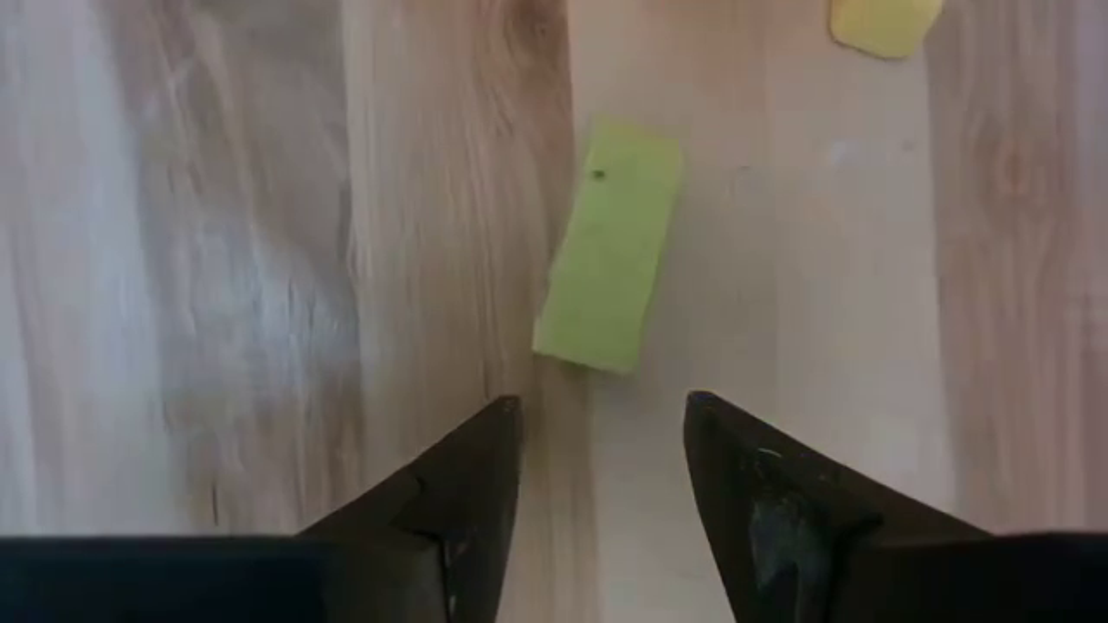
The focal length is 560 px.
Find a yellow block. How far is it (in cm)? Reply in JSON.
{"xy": [883, 26], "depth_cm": 12.5}
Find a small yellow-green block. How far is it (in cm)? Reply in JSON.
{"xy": [591, 322], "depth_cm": 11.3}
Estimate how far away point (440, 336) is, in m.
0.110
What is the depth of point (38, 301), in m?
0.095
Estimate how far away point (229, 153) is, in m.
0.101
